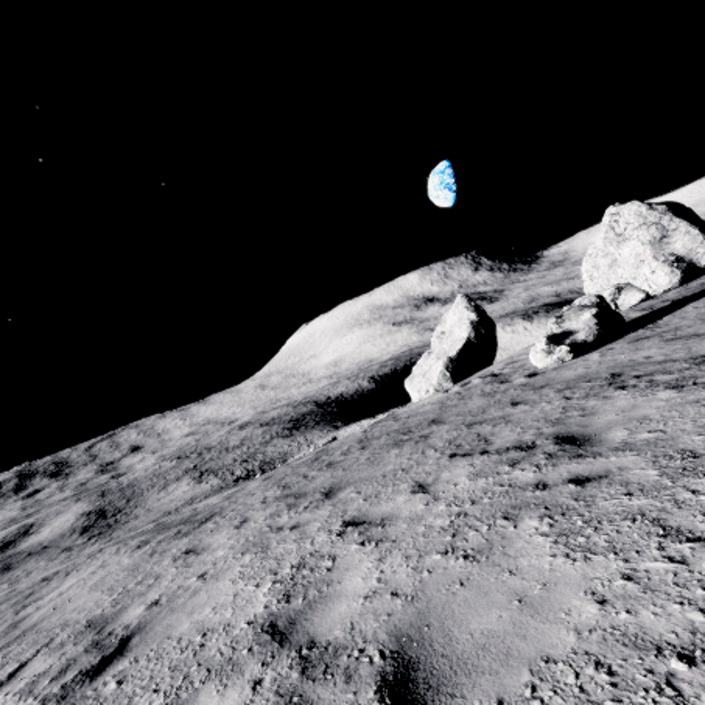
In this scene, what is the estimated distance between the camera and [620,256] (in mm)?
29101

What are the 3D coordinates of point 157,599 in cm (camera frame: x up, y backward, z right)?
(-344, -667, -272)

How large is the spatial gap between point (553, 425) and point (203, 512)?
10.1 m

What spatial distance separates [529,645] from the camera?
2882mm

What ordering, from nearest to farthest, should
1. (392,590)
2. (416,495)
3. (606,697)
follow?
(606,697), (392,590), (416,495)

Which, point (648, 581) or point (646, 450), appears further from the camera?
point (646, 450)

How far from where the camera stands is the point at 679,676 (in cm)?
232

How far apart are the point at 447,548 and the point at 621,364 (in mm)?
6873

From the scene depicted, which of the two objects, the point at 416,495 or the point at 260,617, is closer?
the point at 260,617

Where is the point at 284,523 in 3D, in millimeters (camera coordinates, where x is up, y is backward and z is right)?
(-2735, -7833, -1125)

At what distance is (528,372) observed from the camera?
13.9 m

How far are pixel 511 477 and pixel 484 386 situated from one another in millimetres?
9090

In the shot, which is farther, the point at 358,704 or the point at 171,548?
the point at 171,548

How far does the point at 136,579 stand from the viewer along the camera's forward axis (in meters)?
8.40

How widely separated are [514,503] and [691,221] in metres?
29.4

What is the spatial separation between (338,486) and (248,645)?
15.4 feet

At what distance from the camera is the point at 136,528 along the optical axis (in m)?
61.9

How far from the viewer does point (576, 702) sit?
2.38 meters

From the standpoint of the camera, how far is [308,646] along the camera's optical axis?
3818mm

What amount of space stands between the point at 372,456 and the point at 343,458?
5.75ft

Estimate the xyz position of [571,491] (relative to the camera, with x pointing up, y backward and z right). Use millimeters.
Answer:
(-1274, -4748, 1968)

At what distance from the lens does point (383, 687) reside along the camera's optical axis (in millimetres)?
3002

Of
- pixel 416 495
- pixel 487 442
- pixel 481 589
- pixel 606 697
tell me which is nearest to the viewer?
pixel 606 697
